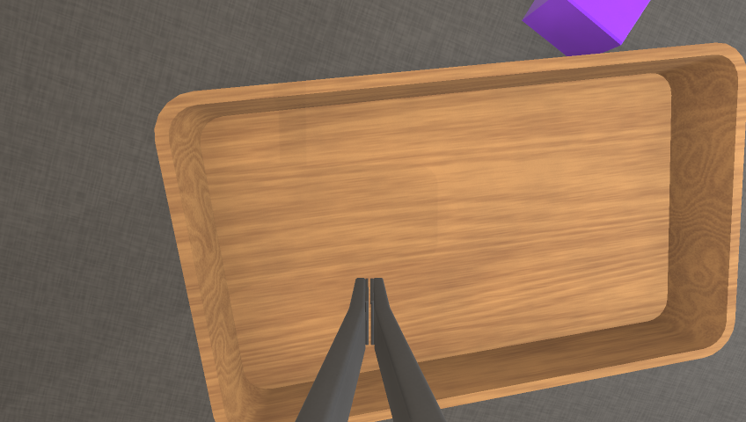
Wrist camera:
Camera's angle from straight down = 10°
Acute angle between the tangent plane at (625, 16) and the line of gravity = 90°
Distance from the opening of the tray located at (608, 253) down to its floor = 5 cm
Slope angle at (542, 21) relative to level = 90°
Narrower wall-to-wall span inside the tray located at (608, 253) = 22 cm
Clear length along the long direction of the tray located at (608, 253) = 38 cm
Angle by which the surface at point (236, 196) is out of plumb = 90°
